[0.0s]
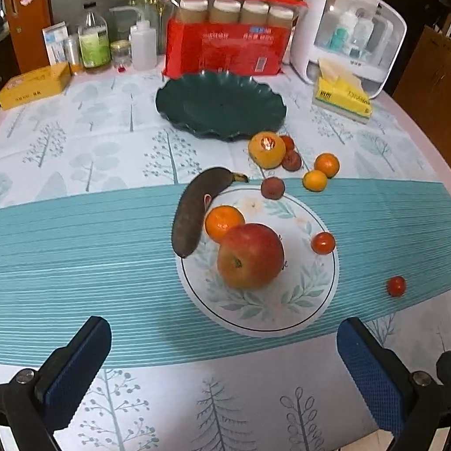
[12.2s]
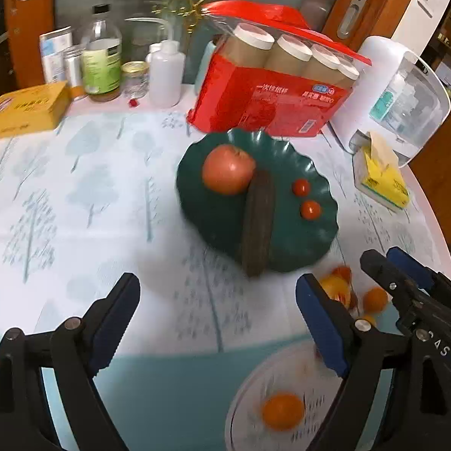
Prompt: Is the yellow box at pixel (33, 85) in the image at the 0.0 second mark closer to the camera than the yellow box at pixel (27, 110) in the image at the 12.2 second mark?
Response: No

